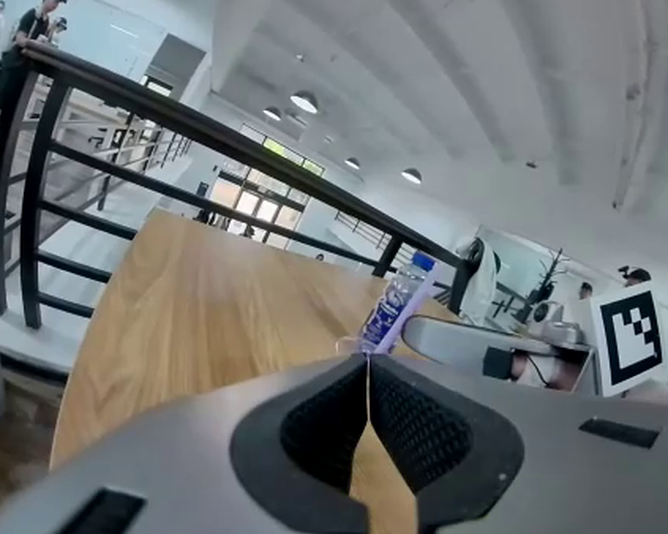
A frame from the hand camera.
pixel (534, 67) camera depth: 174.1 centimeters
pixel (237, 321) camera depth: 35.6 centimeters
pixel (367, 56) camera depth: 326.5 centimeters
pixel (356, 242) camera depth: 706.6 centimeters
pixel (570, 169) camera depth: 298.3 centimeters
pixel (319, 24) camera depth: 285.7 centimeters
